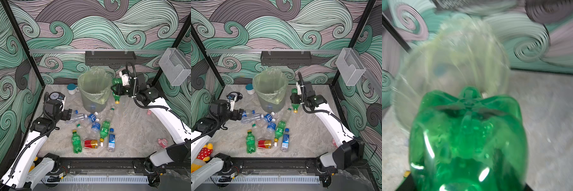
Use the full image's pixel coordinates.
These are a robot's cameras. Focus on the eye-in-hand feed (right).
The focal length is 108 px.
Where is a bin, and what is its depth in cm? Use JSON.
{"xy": [454, 58], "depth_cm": 33.6}
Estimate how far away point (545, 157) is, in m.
0.334
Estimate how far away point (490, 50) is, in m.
0.236
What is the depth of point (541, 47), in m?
0.406
